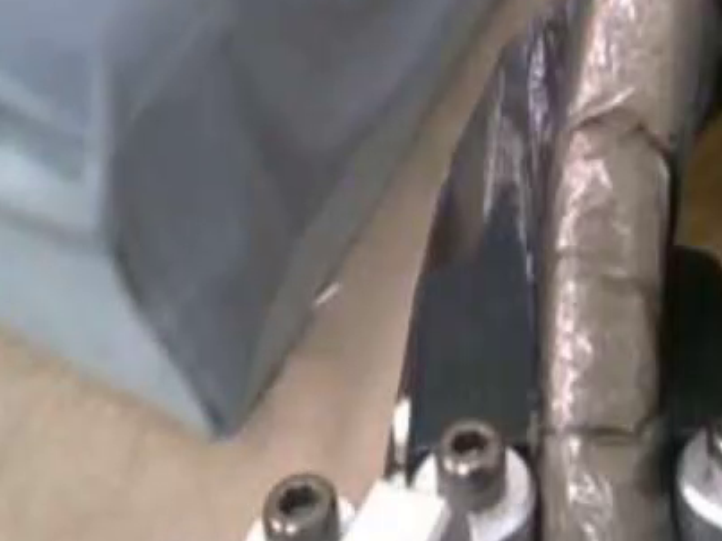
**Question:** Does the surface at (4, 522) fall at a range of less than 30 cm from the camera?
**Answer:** Nope.

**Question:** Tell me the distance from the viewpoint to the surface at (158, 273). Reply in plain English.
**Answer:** The surface at (158, 273) has a depth from the camera of 49.5 cm.

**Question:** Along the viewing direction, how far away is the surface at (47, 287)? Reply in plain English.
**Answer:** The distance between the lens and the surface at (47, 287) is 64.7 cm.

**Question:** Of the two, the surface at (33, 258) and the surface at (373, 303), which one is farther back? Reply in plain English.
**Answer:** Ranking the surface at (33, 258) and the surface at (373, 303) by depth, the farther comes out as the surface at (373, 303).

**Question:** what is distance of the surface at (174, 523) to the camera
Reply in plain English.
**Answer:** The estimated depth of the surface at (174, 523) from the camera is 67.0 cm.

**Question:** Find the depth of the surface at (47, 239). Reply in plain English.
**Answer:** The z-distance from the camera to the surface at (47, 239) is 58.7 cm.

